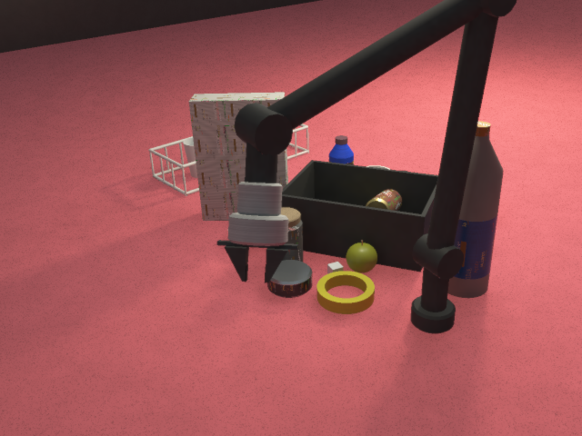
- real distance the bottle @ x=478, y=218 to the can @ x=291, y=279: 14 inches
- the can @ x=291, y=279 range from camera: 43 inches
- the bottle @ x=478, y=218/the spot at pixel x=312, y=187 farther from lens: the spot at pixel x=312, y=187
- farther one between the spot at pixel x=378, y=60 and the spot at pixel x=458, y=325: the spot at pixel x=458, y=325
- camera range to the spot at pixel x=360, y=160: 66 inches
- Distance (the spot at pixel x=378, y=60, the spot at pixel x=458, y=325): 19 inches
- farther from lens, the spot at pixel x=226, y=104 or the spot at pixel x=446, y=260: the spot at pixel x=226, y=104
